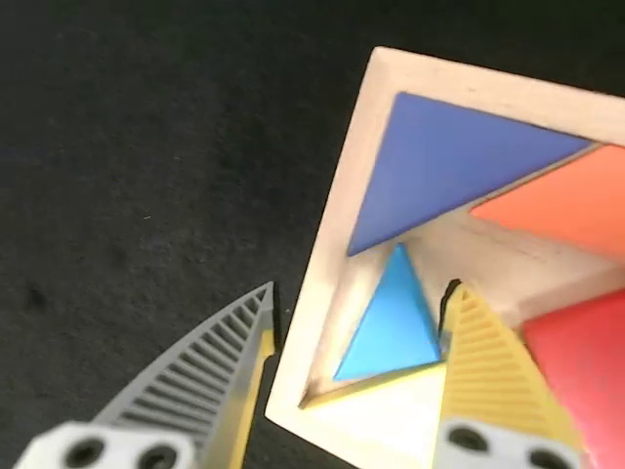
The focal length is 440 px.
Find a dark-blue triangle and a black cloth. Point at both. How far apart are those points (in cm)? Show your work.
Dark-blue triangle: at (439, 161), depth ≈ 11.7 cm
Black cloth: at (118, 147), depth ≈ 16.0 cm
Gap in the image plane ≈ 10.3 cm
Depth gap = 16.0 − 11.7 = 4.3 cm
Distance = √(gap in the image plane² + depth gap²) = √(10.3² + 4.3²) = 11.2 cm
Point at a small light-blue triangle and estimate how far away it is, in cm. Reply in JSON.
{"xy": [391, 323], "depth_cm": 12.7}
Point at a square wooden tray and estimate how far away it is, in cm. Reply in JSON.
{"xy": [344, 205], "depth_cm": 13.0}
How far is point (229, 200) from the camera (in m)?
0.146
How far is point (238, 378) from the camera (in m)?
0.093
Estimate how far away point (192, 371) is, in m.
0.092
